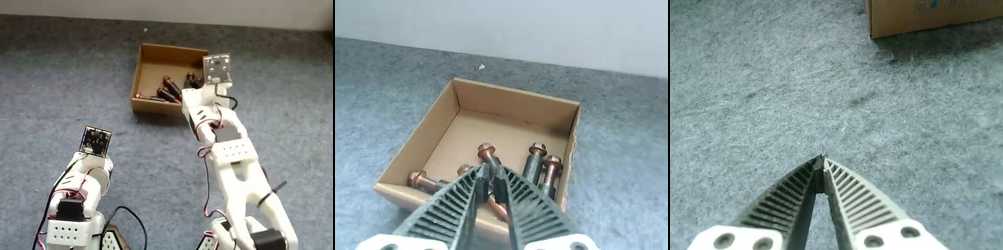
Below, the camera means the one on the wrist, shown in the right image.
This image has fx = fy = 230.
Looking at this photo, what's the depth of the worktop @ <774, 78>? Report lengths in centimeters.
20.8 cm
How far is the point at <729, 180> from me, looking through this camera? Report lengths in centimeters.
18.1 cm
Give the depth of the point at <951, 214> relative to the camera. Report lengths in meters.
0.148 m
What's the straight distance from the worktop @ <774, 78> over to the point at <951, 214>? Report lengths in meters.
0.171 m
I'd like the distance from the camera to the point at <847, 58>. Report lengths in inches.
8.0 in
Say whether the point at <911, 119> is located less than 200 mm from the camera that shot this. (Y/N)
Y
